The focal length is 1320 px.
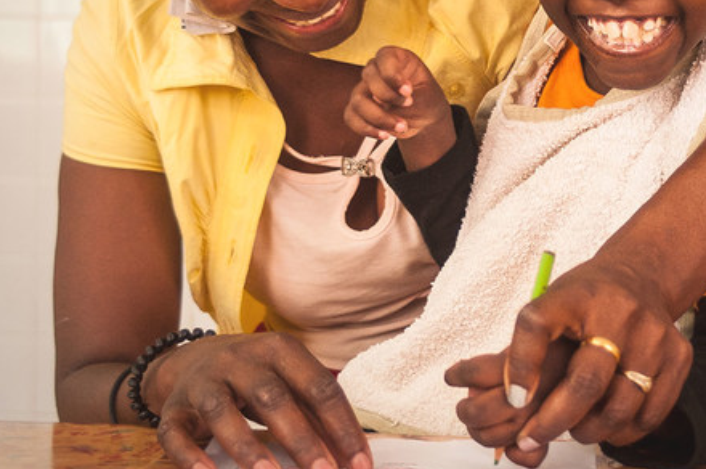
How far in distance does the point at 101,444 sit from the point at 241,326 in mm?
422

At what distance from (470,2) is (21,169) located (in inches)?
93.5

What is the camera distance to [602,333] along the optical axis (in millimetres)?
820

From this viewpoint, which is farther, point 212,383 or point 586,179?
point 586,179

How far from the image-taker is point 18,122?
137 inches

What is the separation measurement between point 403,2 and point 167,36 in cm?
24

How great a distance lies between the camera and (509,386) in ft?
2.66

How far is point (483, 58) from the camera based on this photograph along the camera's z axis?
4.39ft

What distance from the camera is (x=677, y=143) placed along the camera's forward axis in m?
1.13

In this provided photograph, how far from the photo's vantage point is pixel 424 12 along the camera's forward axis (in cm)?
137

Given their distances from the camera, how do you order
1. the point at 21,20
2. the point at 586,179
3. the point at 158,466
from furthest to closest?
1. the point at 21,20
2. the point at 586,179
3. the point at 158,466

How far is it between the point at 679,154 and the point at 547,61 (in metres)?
0.20

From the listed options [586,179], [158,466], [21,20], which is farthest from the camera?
[21,20]

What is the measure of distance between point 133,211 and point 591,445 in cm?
61

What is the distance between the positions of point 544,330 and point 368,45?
59 cm

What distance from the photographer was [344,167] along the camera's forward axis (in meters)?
1.33

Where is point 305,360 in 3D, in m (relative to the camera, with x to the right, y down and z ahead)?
(-0.03, 0.09, 0.93)

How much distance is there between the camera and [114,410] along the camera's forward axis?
118cm

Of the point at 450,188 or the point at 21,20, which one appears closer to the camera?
the point at 450,188

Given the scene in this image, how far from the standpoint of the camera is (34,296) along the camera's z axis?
353cm

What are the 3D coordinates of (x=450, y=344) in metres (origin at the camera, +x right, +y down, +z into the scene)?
(0.09, 0.10, 1.21)

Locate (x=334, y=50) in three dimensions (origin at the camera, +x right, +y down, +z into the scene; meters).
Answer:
(-0.02, -0.19, 1.34)
